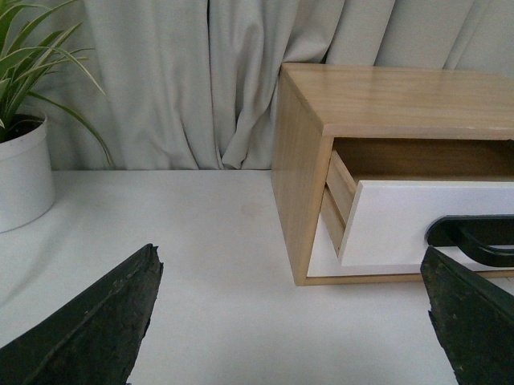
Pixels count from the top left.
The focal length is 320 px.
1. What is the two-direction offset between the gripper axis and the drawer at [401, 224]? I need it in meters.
0.095 metres right, 0.068 metres down.
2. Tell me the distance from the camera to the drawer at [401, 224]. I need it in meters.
0.233 metres.
